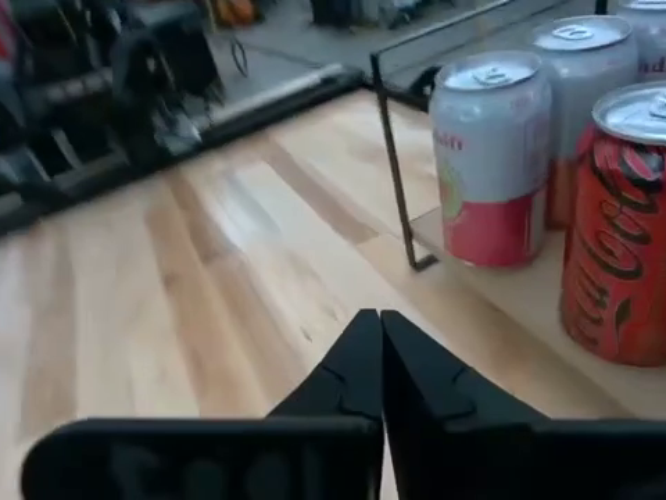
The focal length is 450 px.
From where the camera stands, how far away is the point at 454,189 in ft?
0.883

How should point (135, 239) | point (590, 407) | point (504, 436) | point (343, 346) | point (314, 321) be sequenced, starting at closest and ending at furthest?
point (504, 436) → point (343, 346) → point (590, 407) → point (314, 321) → point (135, 239)

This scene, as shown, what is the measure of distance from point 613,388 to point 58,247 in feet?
1.973

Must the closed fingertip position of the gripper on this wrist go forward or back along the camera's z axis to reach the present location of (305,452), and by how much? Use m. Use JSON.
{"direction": "back", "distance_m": 0.075}

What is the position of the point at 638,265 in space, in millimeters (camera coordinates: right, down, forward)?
(128, 7, 186)

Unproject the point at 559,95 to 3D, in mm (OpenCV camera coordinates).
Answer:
(130, -89, 255)

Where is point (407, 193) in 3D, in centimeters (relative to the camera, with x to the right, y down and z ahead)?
(8.0, -6.0, 48.6)

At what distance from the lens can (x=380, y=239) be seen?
17.11 inches

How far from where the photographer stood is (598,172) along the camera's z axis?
0.585ft

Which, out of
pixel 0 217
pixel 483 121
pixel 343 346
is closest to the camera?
pixel 343 346

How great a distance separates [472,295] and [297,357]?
146 millimetres

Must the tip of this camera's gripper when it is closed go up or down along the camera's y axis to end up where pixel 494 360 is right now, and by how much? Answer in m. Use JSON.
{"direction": "down", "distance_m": 0.057}

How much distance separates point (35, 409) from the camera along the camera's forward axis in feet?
1.175

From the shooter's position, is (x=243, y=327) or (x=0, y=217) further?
(x=0, y=217)

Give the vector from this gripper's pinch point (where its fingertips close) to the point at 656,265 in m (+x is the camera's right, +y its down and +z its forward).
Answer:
(0.122, -0.012, 0.073)

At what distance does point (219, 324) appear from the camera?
0.390 m

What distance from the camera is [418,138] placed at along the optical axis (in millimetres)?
580

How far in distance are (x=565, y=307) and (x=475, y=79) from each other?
0.135 m

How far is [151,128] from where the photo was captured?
2.201ft

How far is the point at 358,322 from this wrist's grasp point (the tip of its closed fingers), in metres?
0.015

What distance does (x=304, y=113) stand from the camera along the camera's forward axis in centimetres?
74.6

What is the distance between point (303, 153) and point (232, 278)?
255 millimetres

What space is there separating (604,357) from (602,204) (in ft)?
0.308

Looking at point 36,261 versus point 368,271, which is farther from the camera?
point 36,261

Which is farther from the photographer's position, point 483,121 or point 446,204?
point 446,204

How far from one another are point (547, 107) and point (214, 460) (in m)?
0.254

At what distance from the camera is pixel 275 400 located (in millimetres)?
319
